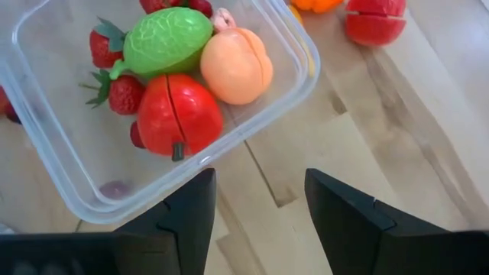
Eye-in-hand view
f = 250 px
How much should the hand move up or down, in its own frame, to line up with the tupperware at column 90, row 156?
Down: 1.4 in.
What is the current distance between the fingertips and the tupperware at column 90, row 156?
7.0 in.
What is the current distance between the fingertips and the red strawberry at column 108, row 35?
6.7 in.
